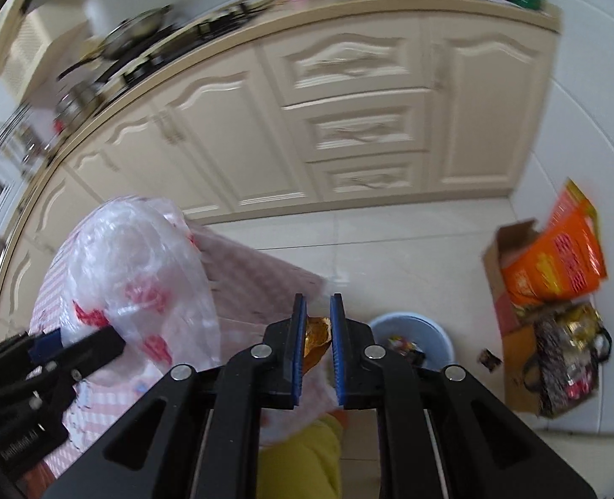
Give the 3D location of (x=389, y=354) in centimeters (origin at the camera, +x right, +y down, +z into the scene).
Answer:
(2.7, 3.5, 7.9)

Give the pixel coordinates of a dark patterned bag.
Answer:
[566, 365]

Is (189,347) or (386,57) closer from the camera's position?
(189,347)

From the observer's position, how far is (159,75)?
0.537 metres

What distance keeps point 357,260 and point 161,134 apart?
85.2cm

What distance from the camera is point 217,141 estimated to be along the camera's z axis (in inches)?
30.67

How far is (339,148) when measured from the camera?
2.525ft

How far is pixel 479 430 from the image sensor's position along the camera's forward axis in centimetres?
4.3

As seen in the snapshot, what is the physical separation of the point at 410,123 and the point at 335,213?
1.680 feet

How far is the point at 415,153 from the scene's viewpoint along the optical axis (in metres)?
0.743

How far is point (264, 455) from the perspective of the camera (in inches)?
11.27

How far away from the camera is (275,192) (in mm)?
1004

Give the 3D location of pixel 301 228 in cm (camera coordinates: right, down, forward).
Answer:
(-2.5, -8.8, 109.7)

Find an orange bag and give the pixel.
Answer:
(549, 264)

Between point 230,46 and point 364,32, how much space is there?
1.061ft

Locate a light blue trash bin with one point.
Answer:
(414,335)

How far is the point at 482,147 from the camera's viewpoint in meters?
0.664

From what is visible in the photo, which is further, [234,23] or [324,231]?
[324,231]

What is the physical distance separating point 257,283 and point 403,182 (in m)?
0.710

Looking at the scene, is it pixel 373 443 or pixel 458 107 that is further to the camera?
pixel 373 443
